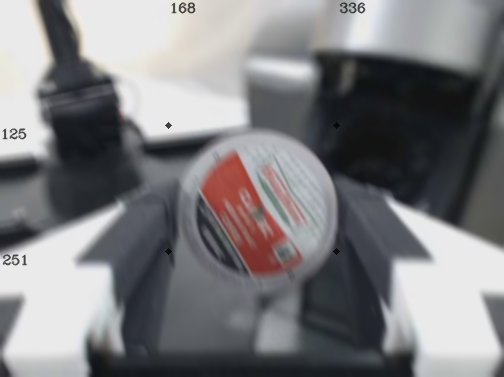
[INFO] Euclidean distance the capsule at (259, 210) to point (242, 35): 0.838 metres
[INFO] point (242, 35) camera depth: 0.902 metres
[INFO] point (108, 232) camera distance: 0.085 metres
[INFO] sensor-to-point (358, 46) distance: 0.255 metres
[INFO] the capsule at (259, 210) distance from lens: 0.117 metres
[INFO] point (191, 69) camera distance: 0.949 metres
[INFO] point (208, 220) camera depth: 0.120 metres
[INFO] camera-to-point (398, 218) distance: 0.091 metres
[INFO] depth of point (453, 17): 0.240 metres
